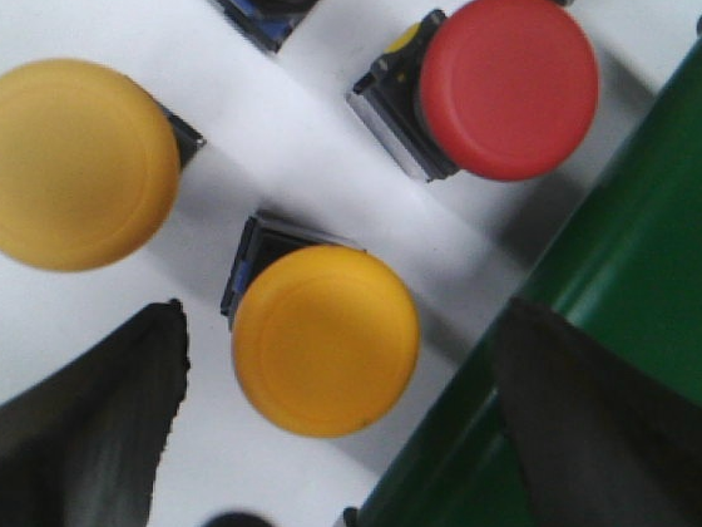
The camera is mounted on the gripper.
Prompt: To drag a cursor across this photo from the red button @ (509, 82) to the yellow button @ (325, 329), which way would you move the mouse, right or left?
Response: Left

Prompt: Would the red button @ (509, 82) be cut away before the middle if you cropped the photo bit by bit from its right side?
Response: Yes

